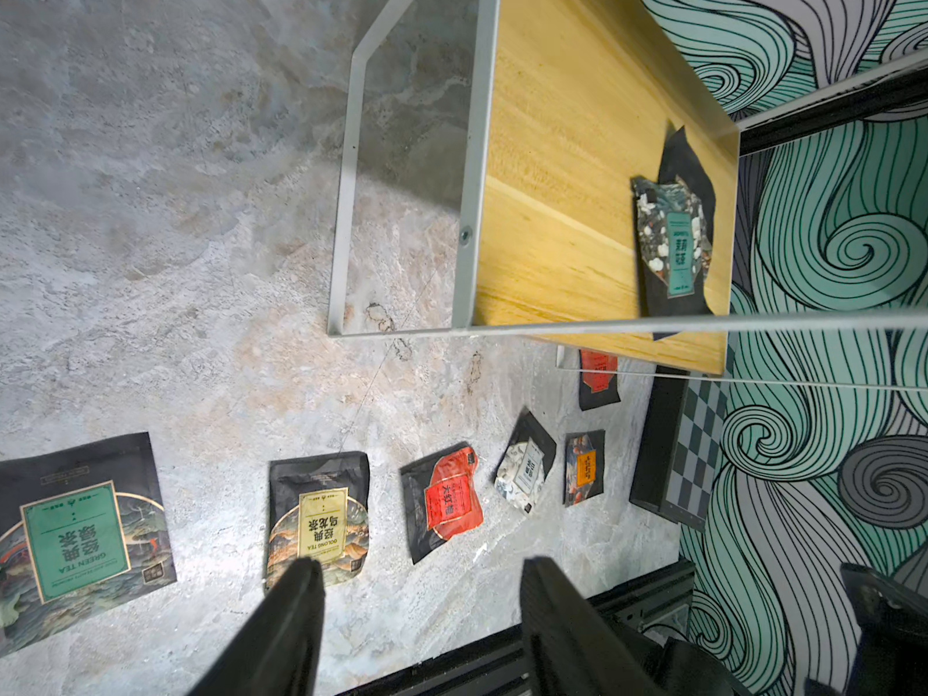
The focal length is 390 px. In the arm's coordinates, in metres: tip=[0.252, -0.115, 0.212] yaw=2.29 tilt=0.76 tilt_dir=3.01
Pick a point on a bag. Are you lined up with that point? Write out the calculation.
Bag: at (319, 488)
Where the gripper would land, going straight down: (243, 438)
Gap right in the image ≈ 0.052 m
Gap up in the image ≈ -0.040 m
Image right, in the arm's axes = (cos(yaw), sin(yaw)) = (cos(2.29), sin(2.29)) = (-0.659, 0.752)
Image up, in the arm's axes = (-sin(yaw), cos(yaw)) = (-0.752, -0.659)
Move = gap right * image right + gap up * image up = 0.052 * (-0.659, 0.752) + (-0.040) * (-0.752, -0.659) = (-0.004, 0.065) m
Target = tip + move = (0.252, -0.115) + (-0.004, 0.065) = (0.248, -0.050) m
Length of the move = sqrt((-0.004)^2 + 0.065^2) = 0.065 m
Lined up (within 0.02 m)? 0.065 >= 0.02, so no
